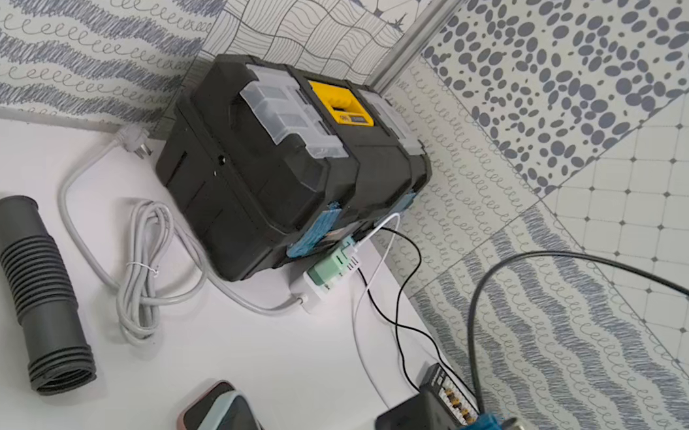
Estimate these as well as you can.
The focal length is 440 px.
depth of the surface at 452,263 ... 83 cm
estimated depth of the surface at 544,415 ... 75 cm
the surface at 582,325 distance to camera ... 73 cm
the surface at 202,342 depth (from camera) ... 44 cm
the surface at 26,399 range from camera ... 29 cm
